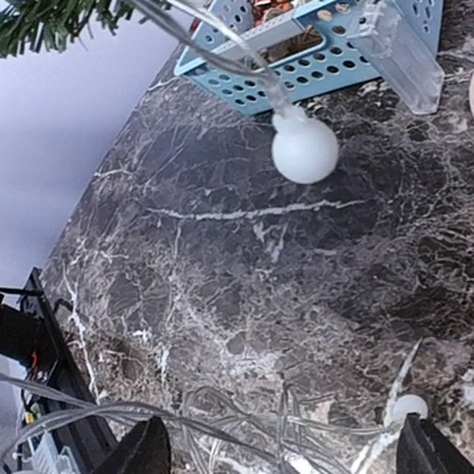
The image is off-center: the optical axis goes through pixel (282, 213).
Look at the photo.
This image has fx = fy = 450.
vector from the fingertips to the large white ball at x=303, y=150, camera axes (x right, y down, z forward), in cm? (0.4, -6.6, 0.6)
